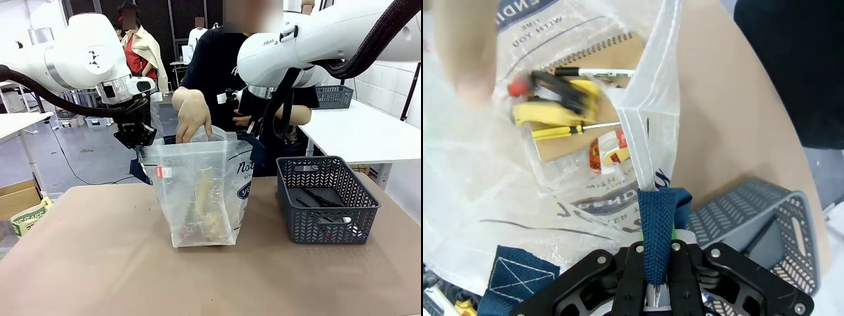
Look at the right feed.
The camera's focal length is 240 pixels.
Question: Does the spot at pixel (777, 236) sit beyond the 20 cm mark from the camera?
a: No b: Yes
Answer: b

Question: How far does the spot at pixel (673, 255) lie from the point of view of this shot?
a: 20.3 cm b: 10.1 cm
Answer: b

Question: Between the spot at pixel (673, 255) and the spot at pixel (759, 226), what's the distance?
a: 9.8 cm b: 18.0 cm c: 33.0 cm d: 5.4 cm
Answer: c

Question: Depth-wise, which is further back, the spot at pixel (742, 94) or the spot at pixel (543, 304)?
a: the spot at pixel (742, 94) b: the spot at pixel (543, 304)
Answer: a

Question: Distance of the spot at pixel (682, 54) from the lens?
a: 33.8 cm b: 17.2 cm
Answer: a

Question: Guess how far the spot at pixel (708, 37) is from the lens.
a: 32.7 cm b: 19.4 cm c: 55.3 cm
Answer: a

